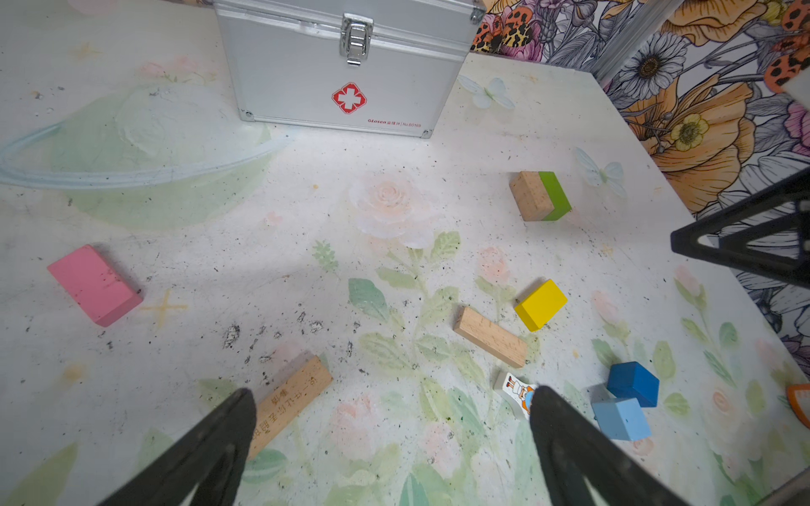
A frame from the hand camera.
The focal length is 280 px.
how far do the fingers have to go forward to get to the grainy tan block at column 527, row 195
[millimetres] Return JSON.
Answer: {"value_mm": 309}
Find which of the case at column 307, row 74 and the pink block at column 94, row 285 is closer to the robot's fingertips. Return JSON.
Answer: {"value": "pink block"}
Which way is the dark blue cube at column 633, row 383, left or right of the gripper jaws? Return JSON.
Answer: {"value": "right"}
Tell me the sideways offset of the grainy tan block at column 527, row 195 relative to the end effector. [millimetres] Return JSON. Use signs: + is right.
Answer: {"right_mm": 185}
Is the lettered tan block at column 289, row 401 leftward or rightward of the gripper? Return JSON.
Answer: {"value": "left"}
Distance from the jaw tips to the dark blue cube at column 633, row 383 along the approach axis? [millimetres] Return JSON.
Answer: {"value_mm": 136}
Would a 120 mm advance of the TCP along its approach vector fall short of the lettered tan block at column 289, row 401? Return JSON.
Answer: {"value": false}
